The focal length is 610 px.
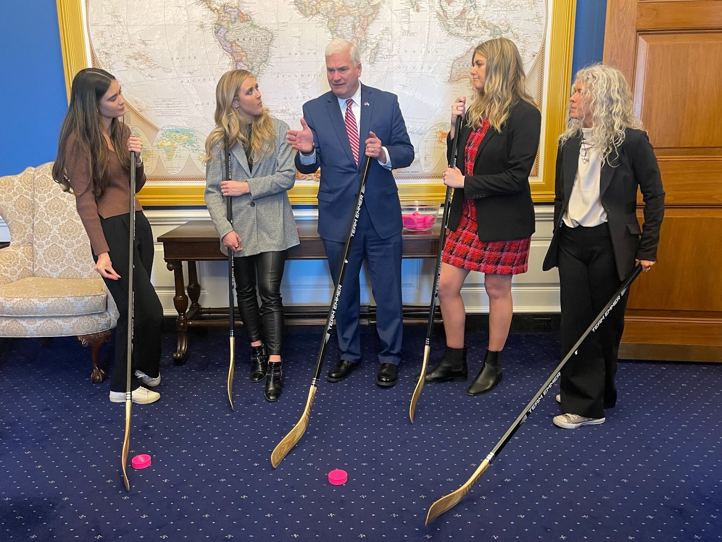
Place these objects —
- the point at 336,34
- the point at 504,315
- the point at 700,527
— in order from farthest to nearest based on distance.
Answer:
the point at 336,34 > the point at 504,315 > the point at 700,527

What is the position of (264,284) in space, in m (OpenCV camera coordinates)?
(-0.49, 0.07, 3.11)

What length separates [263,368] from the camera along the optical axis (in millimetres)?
3350

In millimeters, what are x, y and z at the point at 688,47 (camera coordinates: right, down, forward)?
(1716, -1170, 3189)

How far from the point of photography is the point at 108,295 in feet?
10.9

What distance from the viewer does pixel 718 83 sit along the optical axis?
126 inches

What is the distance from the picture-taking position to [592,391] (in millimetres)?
2768

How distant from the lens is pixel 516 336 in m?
3.98

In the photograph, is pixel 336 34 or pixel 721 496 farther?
pixel 336 34

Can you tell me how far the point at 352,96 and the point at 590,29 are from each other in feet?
5.32

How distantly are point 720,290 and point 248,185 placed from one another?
8.75 feet

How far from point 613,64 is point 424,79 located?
1.07 metres

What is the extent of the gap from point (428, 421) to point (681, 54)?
7.60ft

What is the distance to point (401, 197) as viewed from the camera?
3.90 m

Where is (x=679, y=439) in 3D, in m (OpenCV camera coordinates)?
(1.40, 0.74, 2.68)

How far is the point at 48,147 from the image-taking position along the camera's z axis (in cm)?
394

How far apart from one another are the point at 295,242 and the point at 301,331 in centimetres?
112

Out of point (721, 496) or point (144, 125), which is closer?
point (721, 496)

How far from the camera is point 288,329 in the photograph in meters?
4.11

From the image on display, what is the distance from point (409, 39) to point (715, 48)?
65.0 inches

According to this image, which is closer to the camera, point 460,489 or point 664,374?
point 460,489

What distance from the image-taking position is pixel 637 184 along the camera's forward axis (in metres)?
2.62

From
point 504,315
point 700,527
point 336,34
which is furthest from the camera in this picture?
point 336,34
